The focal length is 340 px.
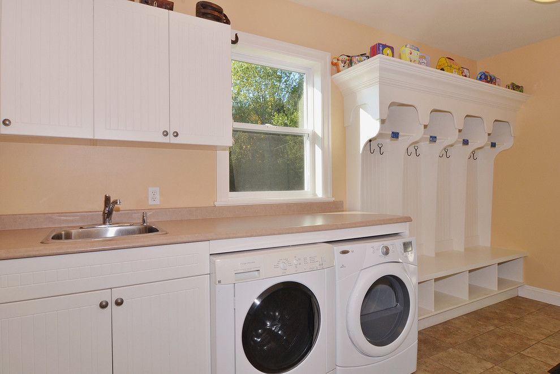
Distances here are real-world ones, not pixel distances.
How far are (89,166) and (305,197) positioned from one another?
59.7 inches

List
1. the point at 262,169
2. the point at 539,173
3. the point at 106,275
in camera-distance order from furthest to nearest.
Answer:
1. the point at 539,173
2. the point at 262,169
3. the point at 106,275

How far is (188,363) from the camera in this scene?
1.54 metres

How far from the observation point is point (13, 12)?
152 centimetres

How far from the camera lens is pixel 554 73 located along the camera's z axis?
3258 millimetres

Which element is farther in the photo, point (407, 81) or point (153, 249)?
point (407, 81)

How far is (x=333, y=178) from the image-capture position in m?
2.83

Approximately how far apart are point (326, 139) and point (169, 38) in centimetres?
140

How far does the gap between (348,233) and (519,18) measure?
8.08 feet

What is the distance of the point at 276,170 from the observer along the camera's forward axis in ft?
8.85

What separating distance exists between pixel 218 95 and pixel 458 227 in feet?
9.13

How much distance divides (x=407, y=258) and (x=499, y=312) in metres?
1.71

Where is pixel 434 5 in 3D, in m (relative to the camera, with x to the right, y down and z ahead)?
(1.19, -1.39, 2.64)

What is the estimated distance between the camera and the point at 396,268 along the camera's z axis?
2.03 m

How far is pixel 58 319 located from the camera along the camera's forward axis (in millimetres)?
1309

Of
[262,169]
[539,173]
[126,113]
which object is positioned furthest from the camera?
[539,173]

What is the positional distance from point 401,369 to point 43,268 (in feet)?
6.49

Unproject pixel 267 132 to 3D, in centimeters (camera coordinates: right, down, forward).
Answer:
(-10, -42, 267)

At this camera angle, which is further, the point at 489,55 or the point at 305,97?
the point at 489,55

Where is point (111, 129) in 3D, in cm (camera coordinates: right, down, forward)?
(-84, -29, 173)

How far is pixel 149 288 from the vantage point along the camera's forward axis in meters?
1.46

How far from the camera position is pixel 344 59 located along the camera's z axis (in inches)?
109

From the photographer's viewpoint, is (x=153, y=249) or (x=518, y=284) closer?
(x=153, y=249)
